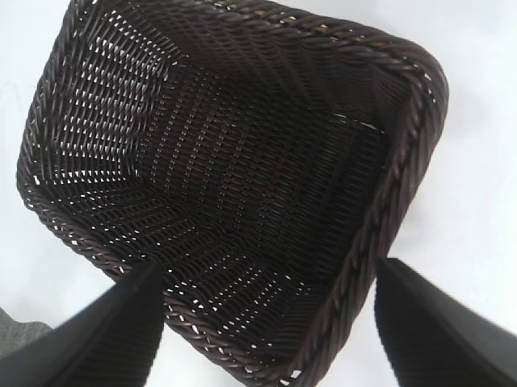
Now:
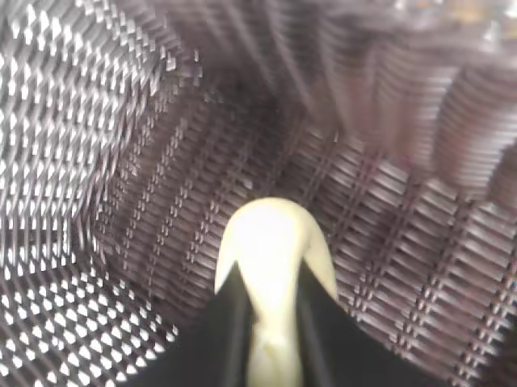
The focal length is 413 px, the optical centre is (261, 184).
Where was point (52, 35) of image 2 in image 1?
[108, 47]
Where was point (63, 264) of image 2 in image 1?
[119, 180]
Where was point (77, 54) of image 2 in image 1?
[121, 57]
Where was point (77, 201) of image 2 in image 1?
[125, 145]
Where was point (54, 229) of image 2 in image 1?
[113, 160]
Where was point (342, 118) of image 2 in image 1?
[257, 74]
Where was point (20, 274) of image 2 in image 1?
[96, 181]
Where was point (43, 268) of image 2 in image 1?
[108, 180]
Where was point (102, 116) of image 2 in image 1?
[136, 93]
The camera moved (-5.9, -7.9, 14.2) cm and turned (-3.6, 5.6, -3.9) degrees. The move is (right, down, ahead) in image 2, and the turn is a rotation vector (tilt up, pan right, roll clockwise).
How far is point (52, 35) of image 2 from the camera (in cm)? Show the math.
In image 1: (108, 47)
Lens distortion: small
Corrected for the turn = (108, 47) rotated by (3.6, -5.6, 3.9) degrees = (67, -1)
Shift in y = -1 - 35 = -36 px
Pixels from centre = -1 - 184 = -185 px
Depth = (focal length * move down - pixels from centre * move ahead) / shift = (413 * (-7.9) - (-185) * 14.2) / (-36) = (-3262.7 - (-2627)) / (-36) = -635.7 / (-36) = 17.7 cm
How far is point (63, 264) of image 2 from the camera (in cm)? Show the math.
In image 1: (119, 180)
Lens distortion: small
Corrected for the turn = (119, 180) rotated by (3.6, -5.6, 3.9) degrees = (73, 142)
Shift in y = 142 - 264 = -122 px
Pixels from centre = 142 - 184 = -42 px
Depth = (focal length * move down - pixels from centre * move ahead) / shift = (413 * (-7.9) - (-42) * 14.2) / (-122) = (-3262.7 - (-596.4)) / (-122) = -2666.3 / (-122) = 21.9 cm
